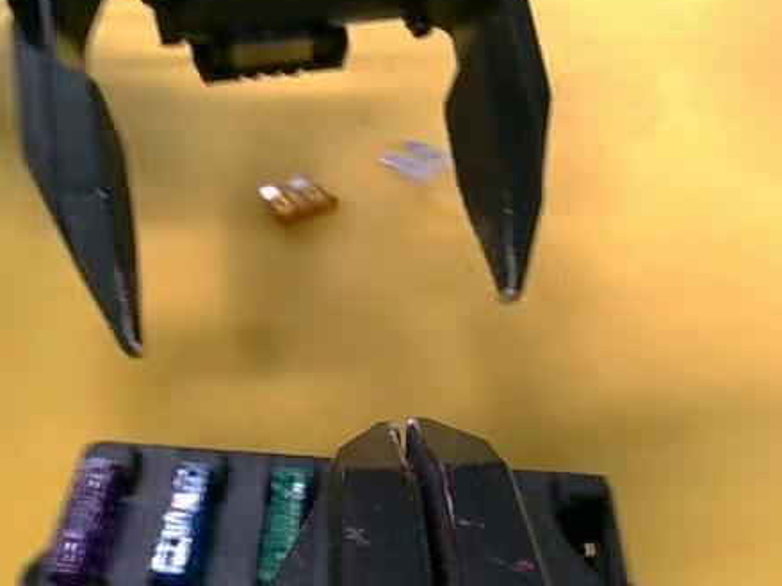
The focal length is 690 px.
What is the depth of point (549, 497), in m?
0.114
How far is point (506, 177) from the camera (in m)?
0.133
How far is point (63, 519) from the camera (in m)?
0.112
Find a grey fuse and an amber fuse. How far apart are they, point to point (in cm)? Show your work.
Grey fuse: at (414, 159), depth: about 20.8 cm
Amber fuse: at (300, 196), depth: about 19.7 cm
Difference in the image plane: about 3.7 cm
Depth difference = 20.8 - 19.7 = 1.1 cm
Total distance = sqrt(difference in the image plane^2 + depth difference^2) = sqrt(3.7^2 + 1.1^2) = 3.9 cm
